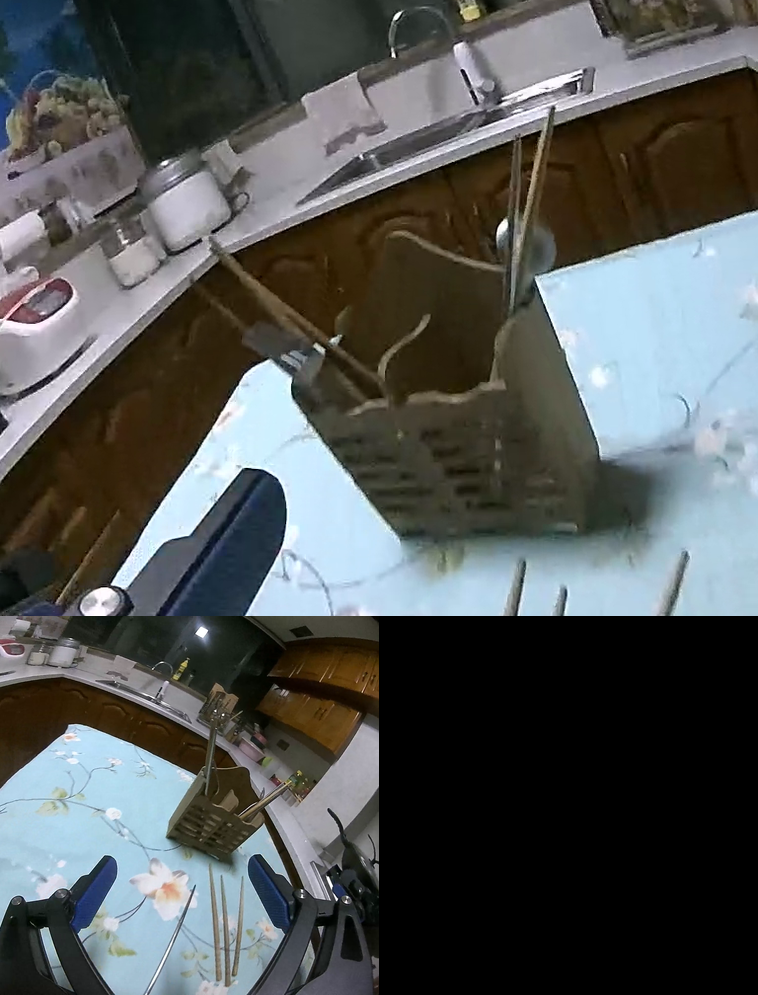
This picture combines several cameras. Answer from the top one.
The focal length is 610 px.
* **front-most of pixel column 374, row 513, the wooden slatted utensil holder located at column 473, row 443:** wooden slatted utensil holder located at column 473, row 443
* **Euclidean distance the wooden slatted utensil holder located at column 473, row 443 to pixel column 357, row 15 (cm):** 193.3
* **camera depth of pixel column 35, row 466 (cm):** 105.1
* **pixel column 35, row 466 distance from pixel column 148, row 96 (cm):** 176.4
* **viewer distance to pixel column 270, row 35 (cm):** 207.7
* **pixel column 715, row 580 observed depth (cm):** 24.7
